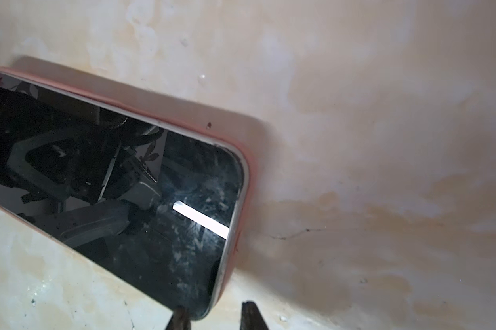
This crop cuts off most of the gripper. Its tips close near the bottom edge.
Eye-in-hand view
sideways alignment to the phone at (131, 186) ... Left by 3 cm
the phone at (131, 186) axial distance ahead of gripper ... 4 cm
